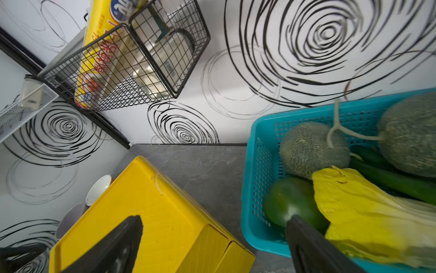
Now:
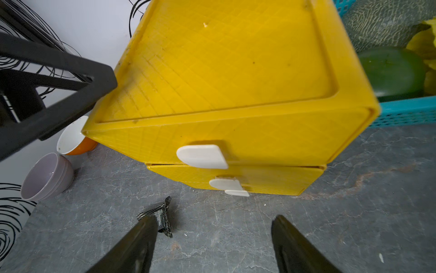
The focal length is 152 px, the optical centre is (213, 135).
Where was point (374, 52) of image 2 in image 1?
[285, 186]
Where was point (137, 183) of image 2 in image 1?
hidden
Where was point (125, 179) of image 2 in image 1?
hidden
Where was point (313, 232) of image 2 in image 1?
out of view
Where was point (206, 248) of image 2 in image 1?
out of view
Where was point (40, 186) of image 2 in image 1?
[69, 228]
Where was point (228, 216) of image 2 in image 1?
out of view
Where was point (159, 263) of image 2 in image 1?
out of view
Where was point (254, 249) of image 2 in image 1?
out of view
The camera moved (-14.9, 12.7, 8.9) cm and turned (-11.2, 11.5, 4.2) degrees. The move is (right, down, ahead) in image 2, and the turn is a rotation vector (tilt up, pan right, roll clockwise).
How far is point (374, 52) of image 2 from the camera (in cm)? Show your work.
In image 1: (285, 186)
Lens distortion: small, but non-square pixels can throw off triangulation
Depth ≈ 21.1 cm
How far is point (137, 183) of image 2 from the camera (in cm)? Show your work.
In image 1: hidden, so can't triangulate
Depth ≈ 35.9 cm
